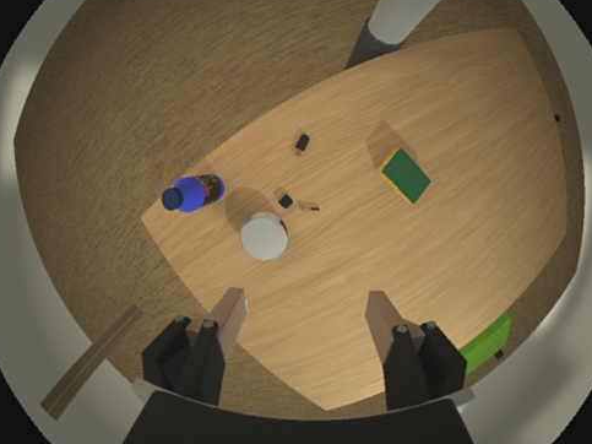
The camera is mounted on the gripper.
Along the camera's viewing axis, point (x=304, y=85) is 107.8 cm out.
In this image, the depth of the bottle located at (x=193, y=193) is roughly 27.0 cm.
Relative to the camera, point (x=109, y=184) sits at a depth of 127.6 cm.
